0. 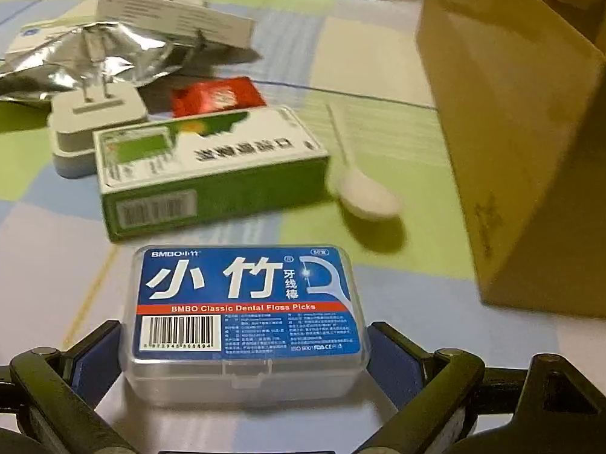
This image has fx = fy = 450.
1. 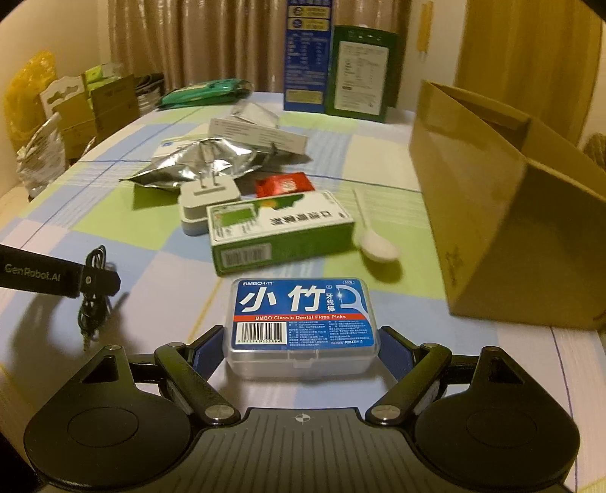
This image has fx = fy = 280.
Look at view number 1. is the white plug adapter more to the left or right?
left

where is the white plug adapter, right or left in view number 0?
left

